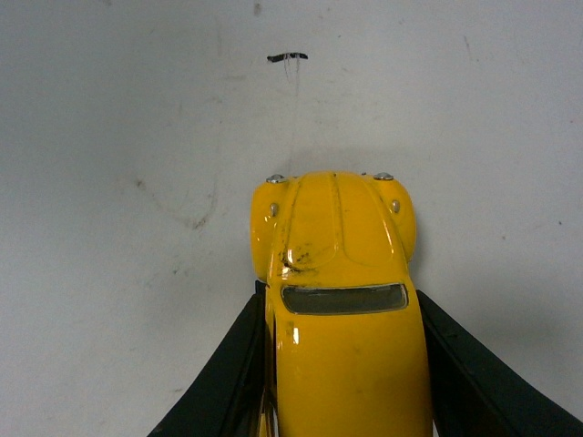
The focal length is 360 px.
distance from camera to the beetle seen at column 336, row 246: 3.5 inches
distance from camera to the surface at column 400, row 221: 3.9 inches
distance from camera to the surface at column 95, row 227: 4.6 inches
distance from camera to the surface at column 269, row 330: 3.3 inches
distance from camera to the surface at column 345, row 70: 5.5 inches
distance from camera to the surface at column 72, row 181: 4.7 inches
